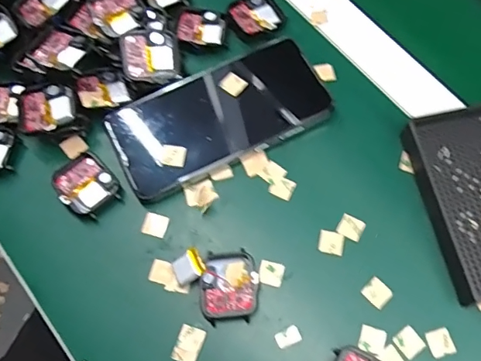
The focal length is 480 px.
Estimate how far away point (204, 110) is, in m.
0.360
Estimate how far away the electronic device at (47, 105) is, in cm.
36.2
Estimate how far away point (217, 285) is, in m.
0.319
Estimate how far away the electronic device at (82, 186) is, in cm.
34.9
